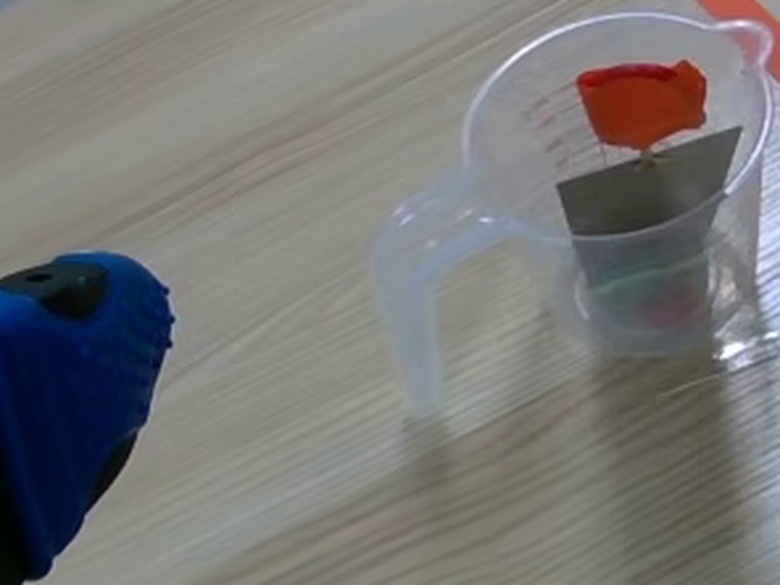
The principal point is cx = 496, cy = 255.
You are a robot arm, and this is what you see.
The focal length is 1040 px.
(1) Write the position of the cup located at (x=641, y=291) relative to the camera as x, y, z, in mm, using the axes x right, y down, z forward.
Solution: (44, 10, 313)
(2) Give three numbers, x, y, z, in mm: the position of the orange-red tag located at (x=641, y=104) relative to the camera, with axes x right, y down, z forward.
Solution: (28, -30, 200)
